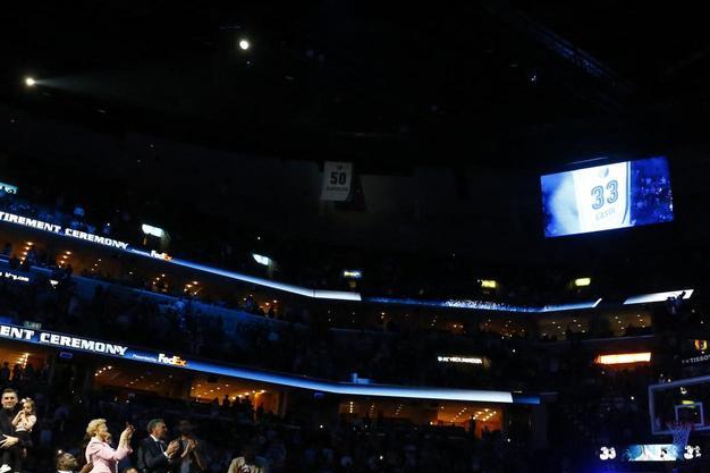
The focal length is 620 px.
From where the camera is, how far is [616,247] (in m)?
30.3

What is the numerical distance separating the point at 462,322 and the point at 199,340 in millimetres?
14434

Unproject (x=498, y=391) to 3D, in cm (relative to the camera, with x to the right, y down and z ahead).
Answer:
(673, 727, 2788)

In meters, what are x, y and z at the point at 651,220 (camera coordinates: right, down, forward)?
(8.10, -0.43, 16.25)

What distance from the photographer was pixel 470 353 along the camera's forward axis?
30460 millimetres

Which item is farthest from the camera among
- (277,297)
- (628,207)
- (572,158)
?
(277,297)

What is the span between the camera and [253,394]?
31.8 metres

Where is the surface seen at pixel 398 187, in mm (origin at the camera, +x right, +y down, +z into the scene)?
(2204, -2243, 30118)

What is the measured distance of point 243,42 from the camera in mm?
16134

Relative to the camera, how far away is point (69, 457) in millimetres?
7831

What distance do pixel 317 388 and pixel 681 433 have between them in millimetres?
15983

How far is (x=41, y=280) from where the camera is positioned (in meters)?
25.6

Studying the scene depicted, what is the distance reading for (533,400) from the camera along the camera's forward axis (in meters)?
27.7

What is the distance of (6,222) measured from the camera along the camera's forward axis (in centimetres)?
2522

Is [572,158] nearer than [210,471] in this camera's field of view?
No

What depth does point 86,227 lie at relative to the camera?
1041 inches

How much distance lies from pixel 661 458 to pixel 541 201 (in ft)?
28.2

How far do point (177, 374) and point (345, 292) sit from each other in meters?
8.68

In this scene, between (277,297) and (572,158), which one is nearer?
(572,158)

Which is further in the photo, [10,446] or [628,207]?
[628,207]

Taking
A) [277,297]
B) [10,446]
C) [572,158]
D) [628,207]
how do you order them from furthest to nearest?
1. [277,297]
2. [572,158]
3. [628,207]
4. [10,446]

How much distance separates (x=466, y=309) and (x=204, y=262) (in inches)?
508

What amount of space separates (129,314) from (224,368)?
4.23 metres
